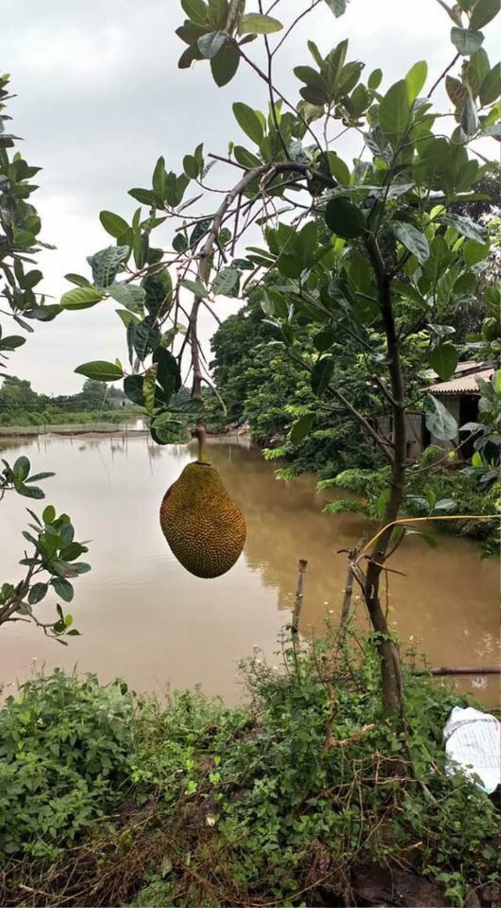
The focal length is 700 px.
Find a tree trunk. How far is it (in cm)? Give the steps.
Position in the image: (393, 498)
Edges: (375, 241), (385, 713)
Size in pixels = sqrt((385 - 375)**2 + (713 - 241)**2) = 472 px
Real size ~ 185.8 cm
Distance from the camera = focal length * real size / size in pixels = 700 * 185.8 / 472 = 275.6 cm
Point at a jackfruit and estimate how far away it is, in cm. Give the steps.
Position in the image: (202, 521)
Edges: (189, 463), (215, 576)
Size in pixels = sqrt((215 - 189)**2 + (576 - 463)**2) = 116 px
Real size ~ 36.3 cm
Distance from the camera = focal length * real size / size in pixels = 700 * 36.3 / 116 = 219.1 cm
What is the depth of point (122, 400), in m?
1.960
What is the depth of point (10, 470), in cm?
291.3
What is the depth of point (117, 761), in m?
3.351
